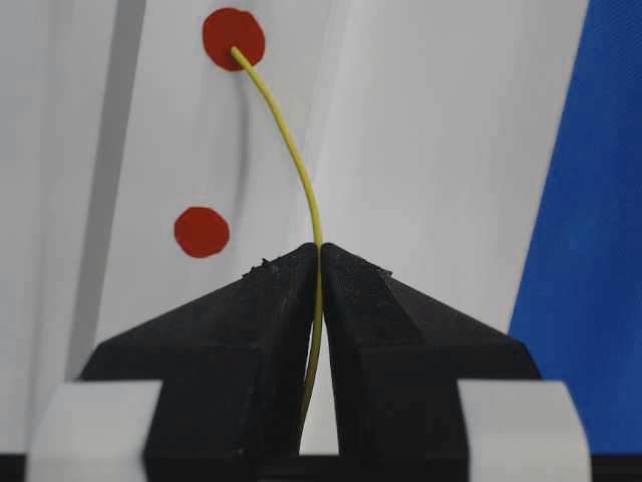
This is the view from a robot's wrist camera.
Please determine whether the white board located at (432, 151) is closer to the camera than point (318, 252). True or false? False.
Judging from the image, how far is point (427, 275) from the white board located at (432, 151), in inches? Just about 1.7 in.
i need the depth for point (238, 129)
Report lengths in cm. About 19.7 cm from the camera.
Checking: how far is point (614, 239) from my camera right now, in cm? I'd estimate 23.2 cm.
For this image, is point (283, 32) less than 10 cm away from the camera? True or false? False.
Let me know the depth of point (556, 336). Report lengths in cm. 24.0 cm from the camera.
